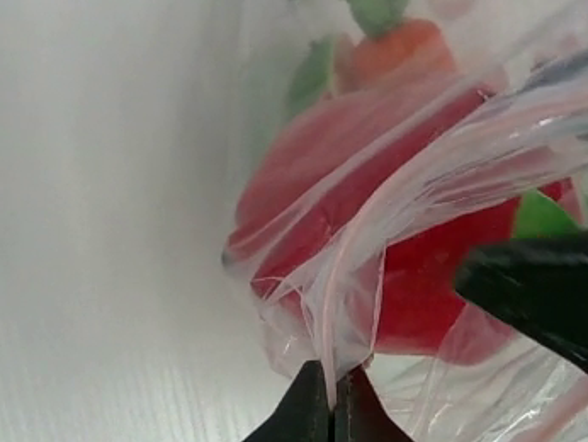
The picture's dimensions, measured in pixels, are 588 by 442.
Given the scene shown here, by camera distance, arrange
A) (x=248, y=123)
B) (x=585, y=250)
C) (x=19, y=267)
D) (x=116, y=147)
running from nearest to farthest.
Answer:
(x=585, y=250)
(x=19, y=267)
(x=116, y=147)
(x=248, y=123)

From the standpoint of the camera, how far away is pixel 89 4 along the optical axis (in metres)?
0.27

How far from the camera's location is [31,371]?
243mm

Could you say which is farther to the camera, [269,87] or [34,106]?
[269,87]

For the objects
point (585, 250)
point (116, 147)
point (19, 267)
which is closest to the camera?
point (585, 250)

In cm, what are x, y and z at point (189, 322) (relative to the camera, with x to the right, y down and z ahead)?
(-4.3, 4.2, 27.4)

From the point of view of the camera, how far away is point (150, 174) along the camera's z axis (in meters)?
0.27

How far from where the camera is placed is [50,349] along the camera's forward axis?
0.25 metres

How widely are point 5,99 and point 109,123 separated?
3.7 centimetres

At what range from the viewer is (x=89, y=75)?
0.27 metres

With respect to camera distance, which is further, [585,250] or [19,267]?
[19,267]

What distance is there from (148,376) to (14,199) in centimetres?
8.3

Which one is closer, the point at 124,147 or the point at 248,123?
the point at 124,147

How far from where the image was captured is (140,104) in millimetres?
276

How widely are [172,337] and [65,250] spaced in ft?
0.17

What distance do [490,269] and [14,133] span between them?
19.4cm

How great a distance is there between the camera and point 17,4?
0.846 feet

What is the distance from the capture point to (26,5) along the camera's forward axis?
0.26 m

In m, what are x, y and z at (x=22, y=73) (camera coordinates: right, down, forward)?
(-0.099, -0.053, 0.255)

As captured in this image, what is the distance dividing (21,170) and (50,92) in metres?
0.03

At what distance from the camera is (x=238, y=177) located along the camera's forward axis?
0.29 m

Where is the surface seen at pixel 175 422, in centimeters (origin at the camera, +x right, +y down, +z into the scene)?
(-4.8, 8.2, 26.6)

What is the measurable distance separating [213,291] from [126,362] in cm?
4.6
